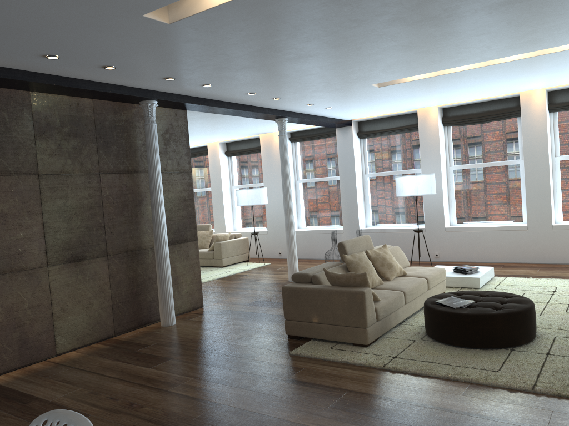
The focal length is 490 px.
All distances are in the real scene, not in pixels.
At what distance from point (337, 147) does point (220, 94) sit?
451cm

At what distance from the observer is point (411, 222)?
10257 millimetres

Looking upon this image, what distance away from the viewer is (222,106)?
23.5 feet

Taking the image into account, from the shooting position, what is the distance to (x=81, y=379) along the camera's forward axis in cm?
465

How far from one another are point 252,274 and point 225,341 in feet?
14.3

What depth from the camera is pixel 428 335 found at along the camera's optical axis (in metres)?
5.00

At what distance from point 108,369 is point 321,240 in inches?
270

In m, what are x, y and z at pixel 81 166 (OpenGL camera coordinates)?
(-2.37, 0.55, -5.75)

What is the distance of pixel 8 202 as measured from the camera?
5.06 meters

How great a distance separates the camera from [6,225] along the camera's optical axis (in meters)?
5.04

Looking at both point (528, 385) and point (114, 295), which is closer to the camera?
point (528, 385)

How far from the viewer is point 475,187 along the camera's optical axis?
373 inches

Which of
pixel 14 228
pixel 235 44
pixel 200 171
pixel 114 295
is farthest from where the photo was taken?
pixel 200 171

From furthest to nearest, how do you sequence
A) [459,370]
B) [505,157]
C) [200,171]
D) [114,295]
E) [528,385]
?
[200,171] → [505,157] → [114,295] → [459,370] → [528,385]

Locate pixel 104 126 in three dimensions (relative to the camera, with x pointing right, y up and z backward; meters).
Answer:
(-2.20, 1.06, -6.03)

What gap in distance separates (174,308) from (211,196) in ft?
22.2

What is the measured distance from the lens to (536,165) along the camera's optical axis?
854 centimetres

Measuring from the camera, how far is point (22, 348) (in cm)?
512

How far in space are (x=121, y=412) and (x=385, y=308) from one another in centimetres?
275

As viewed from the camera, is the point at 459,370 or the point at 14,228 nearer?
the point at 459,370

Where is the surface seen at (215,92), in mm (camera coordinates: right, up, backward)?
(-914, 1602, -6562)

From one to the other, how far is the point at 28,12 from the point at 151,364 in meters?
3.30
